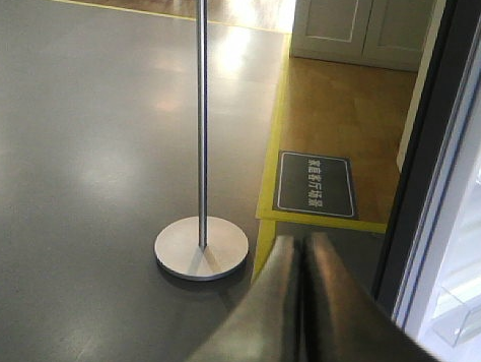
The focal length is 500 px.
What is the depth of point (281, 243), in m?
0.112
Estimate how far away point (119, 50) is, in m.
3.078
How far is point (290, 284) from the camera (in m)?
0.091
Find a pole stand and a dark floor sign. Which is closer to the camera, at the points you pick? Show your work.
Pole stand: at (180, 255), depth: about 145.2 cm
Dark floor sign: at (315, 184), depth: about 196.4 cm
Depths: 145.2 < 196.4
Answer: pole stand
